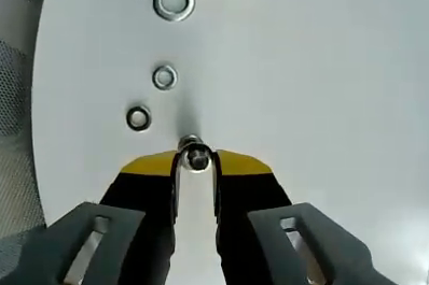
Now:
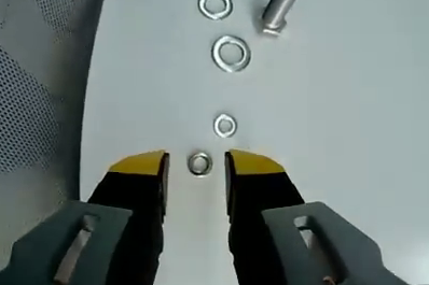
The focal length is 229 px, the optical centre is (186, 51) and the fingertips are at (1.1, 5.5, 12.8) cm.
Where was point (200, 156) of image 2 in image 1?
[139, 110]
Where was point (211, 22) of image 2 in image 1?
out of view
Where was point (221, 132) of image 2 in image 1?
[161, 85]
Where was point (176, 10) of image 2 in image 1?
out of view
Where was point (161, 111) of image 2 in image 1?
[102, 64]
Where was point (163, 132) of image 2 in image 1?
[104, 89]
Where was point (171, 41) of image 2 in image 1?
out of view
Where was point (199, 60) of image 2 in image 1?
[142, 11]
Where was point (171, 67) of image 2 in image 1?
[114, 19]
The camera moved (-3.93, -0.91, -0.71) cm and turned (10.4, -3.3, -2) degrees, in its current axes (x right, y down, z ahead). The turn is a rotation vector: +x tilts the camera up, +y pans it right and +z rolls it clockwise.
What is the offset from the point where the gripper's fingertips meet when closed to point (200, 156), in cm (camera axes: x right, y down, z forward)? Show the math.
Same point in image 1: (139, 110)
Lens distortion: small
Without the rotation = (139, 110) rotated by (-10.4, 3.3, 2) degrees = (147, 155)
Disparity in x = 147 - 200 = -53 px
Pixels from centre = 147 - 186 = -39 px
Depth = (focal length * move right - pixels from centre * move ahead) / disparity = (229 * (-3.93) - (-39) * (-0.71)) / (-53) = (-899.97 - 27.69) / (-53) = -927.66 / (-53) = 17.5 cm
Right of the camera: about 1.2 cm
Down from the camera: about 8.8 cm
Offset = (right, down, depth) - fingertips = (1.2, 8.8, 17.5) - (1.1, 5.5, 12.8) = (0.1, 3.3, 4.7) cm
Is that point where the fingertips would close? no
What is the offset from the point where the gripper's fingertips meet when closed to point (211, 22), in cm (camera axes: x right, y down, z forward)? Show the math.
Same point in image 1: out of view, so can't triangulate
Depth by eye: about 22.3 cm
Right of the camera = (x - centre x) * depth / focal length = (211 - 186) * 22.3 / 229 = 2.4 cm
Down from the camera = (y - centre y) * depth / focal length = (22 - 51) * 22.3 / 229 = -2.8 cm
Offset = (right, down, depth) - fingertips = (2.4, -2.8, 22.3) - (1.1, 5.5, 12.8) = (1.3, -8.3, 9.5) cm
Is that point where the fingertips would close? no
